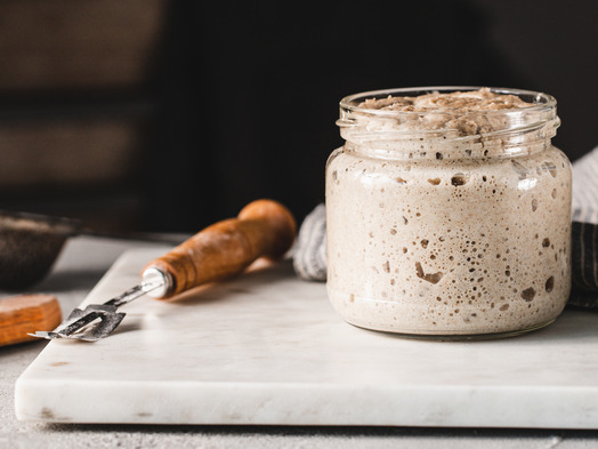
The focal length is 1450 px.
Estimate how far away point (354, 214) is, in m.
0.535
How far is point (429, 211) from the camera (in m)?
0.521
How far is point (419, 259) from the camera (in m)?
0.525
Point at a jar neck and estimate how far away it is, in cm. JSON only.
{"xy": [449, 123], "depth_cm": 52.3}
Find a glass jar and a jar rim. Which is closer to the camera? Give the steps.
Glass jar: pixel (449, 215), depth ≈ 52.2 cm
Jar rim: pixel (427, 90), depth ≈ 60.5 cm
Compare the depths: 52.2 < 60.5
Answer: glass jar
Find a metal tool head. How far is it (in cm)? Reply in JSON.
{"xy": [87, 323], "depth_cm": 56.0}
